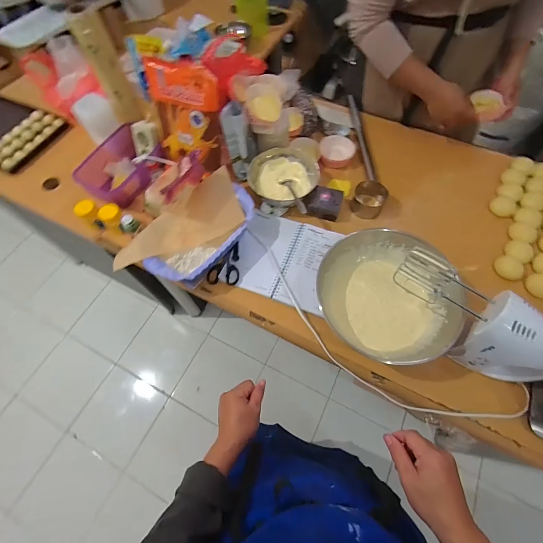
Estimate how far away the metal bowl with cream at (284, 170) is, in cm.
73.3
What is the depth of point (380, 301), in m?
0.54
